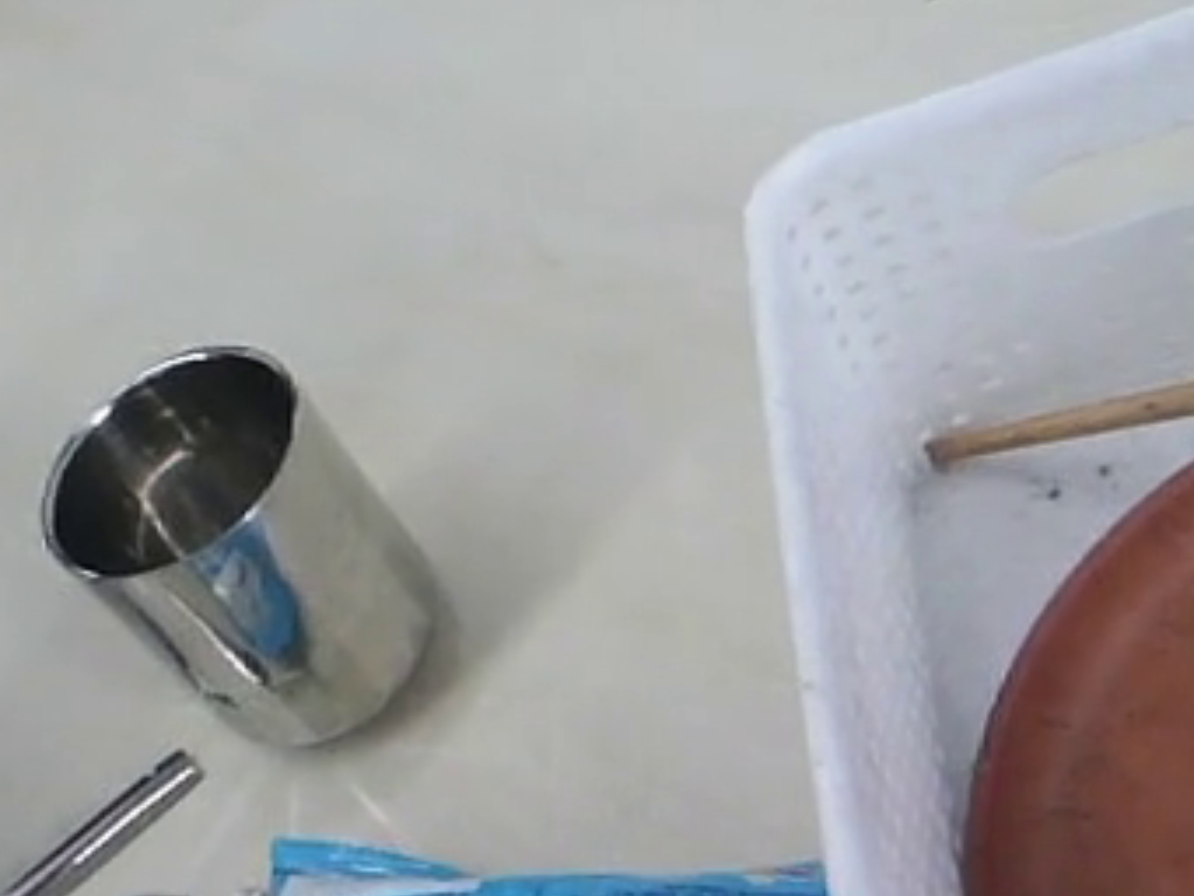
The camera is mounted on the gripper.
(1) Measure the cup for me, longest side.
Solution: 0.094 m
(2) camera to the cup distance pls
Solution: 0.373 m
(3) Across, is the cup bigger than 0.08 m? (Y/N)
Solution: N
